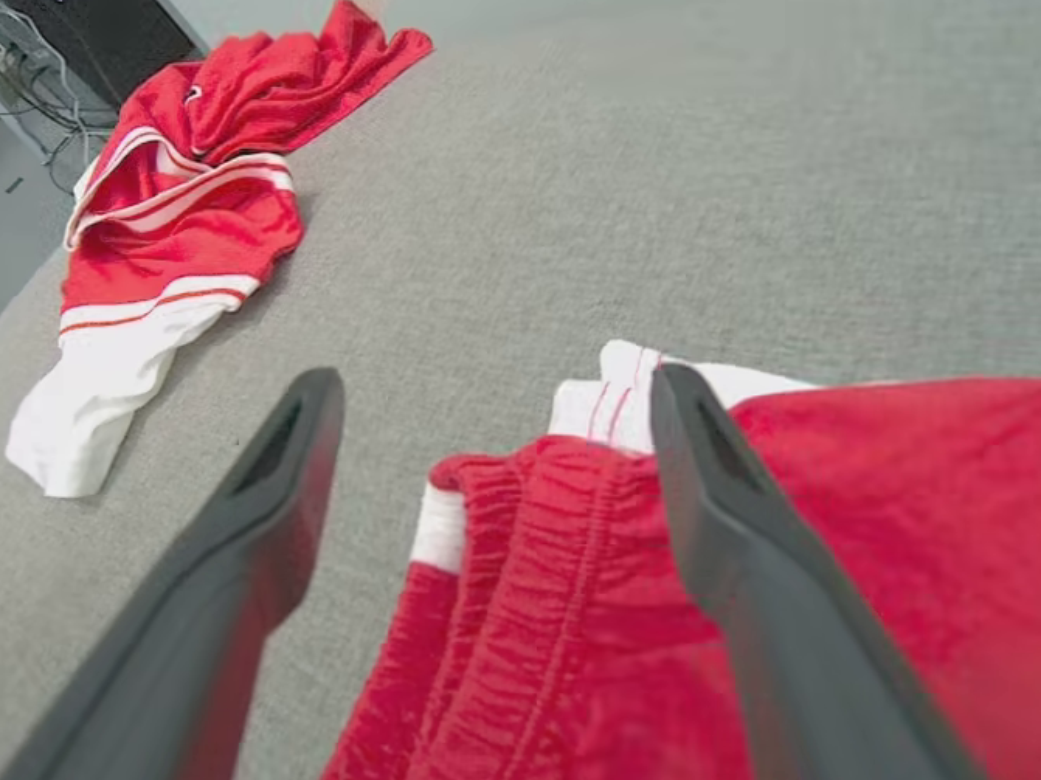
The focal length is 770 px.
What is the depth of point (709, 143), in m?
0.267
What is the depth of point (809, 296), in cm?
20.6
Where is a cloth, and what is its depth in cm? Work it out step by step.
Position in the image: (186, 214)
Endpoints: (12, 463), (306, 34)
Span in the image = √((306 − 12)² + (463 − 34)²) = 520 px
Real span ≈ 28.0 cm
Distance from the camera = focal length × real span ÷ span in the image = 770 × 28.0 ÷ 520 = 41.5 cm
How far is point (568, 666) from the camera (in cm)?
13.7
